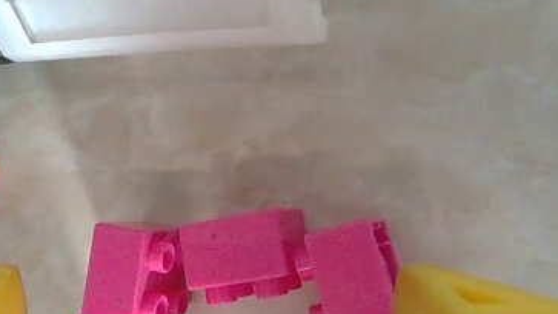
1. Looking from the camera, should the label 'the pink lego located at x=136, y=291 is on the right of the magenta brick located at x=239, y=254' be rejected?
Yes
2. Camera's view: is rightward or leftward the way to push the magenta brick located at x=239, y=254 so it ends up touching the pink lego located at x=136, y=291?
Leftward
